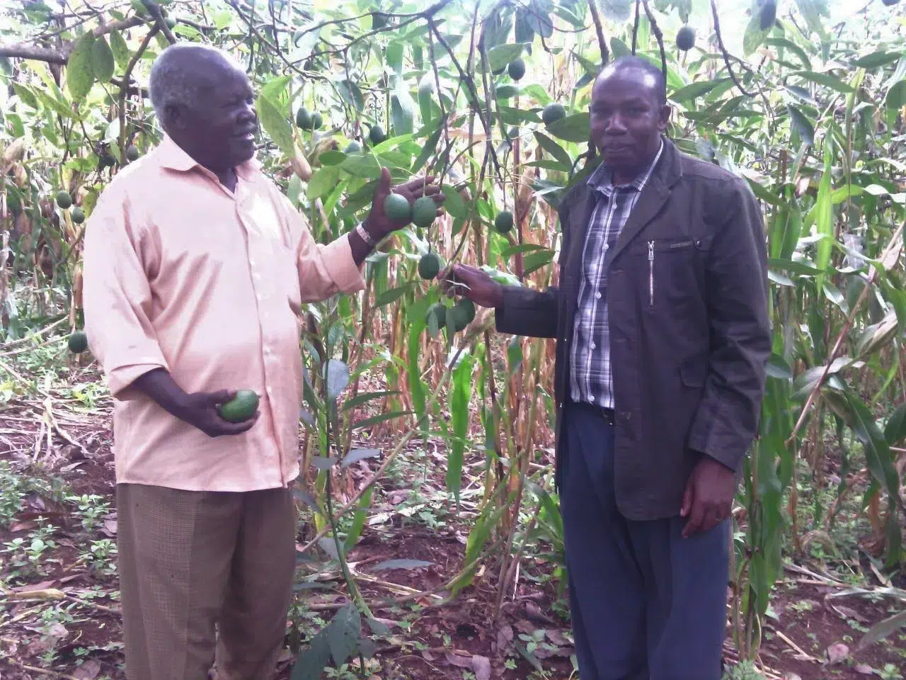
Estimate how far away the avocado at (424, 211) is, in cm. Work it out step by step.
Opposite edges: (424, 196), (424, 227)
Actual size ≈ 6.3 cm
Apparent size = 227 − 196 = 31 px
Focal length ≈ 750 px
Distance from the camera = focal length × actual size ÷ apparent size = 750 × 6.3 ÷ 31 = 152.4 cm
